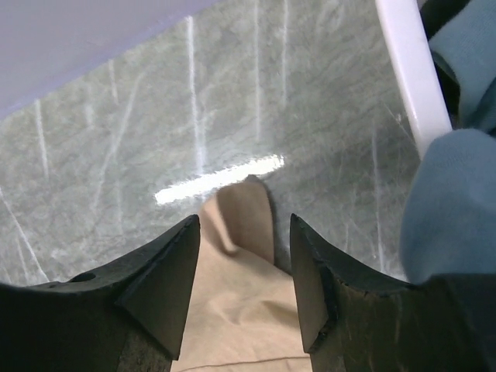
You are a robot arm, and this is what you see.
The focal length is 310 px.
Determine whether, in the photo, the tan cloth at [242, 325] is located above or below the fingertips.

below

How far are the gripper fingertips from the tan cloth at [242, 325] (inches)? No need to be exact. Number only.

4

